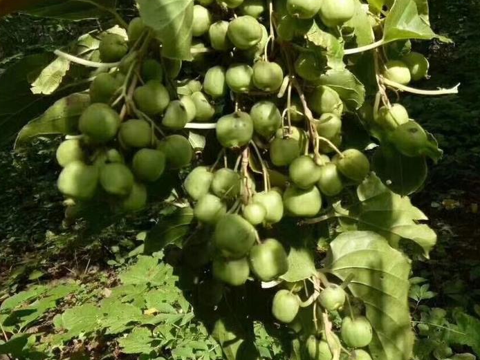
What's the spatial distance between the spot at (246, 57) and the large green leaf at pixel (377, 295)?
=> 171mm
What's the spatial distance between the unripe green fruit at pixel (234, 235) and the fruit stem at pixel (418, 90)?
=> 137mm
What's the spatial distance between the spot at (311, 60) and the spot at (339, 213)?
=> 129mm
Range to the fruit stem at pixel (418, 90)?
=> 468mm
distance camera the unripe green fruit at pixel (234, 235)
=> 432mm
Looking at this photo, what's the depth of the large green leaf at pixel (377, 295)?
=> 503mm
Please tell me the depth of the spot at (246, 57) as seen from the camera.
=> 472mm
